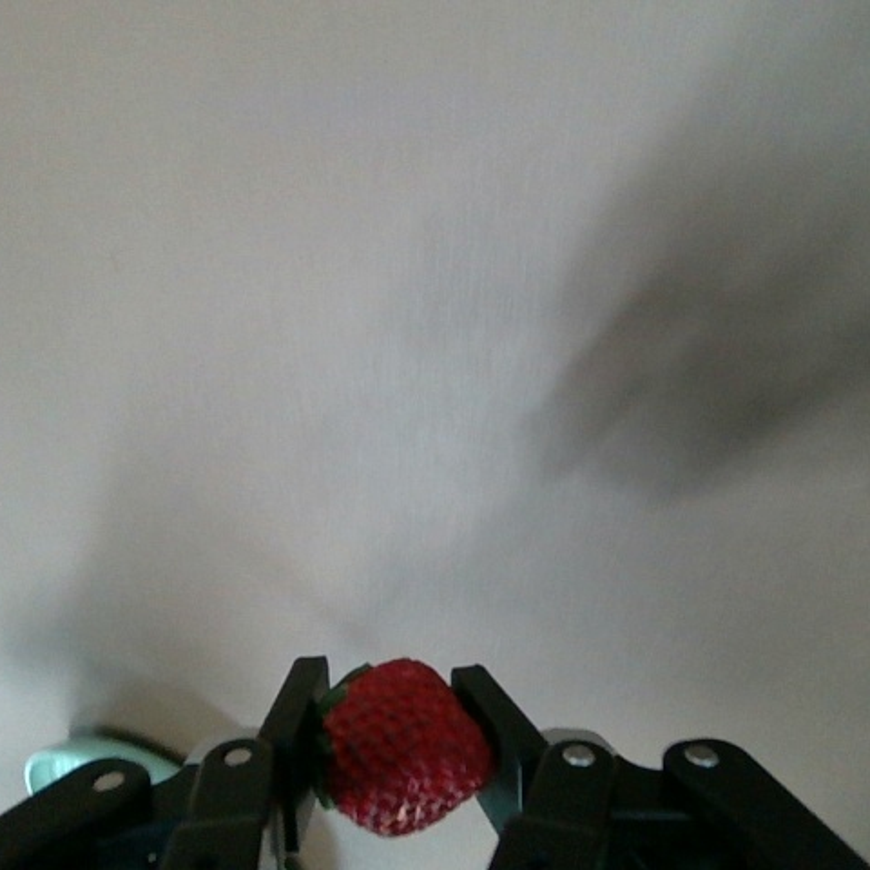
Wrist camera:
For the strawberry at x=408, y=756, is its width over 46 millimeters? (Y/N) N
